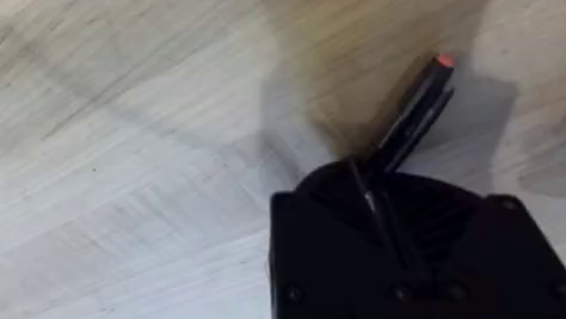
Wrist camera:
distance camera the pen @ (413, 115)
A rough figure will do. 7 inches.
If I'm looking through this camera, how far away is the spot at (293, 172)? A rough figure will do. The camera is 8 inches from the spot at (293, 172).
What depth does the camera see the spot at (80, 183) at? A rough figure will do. 9 inches or so.
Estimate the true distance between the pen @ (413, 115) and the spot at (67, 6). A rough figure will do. Looks like 6 inches.
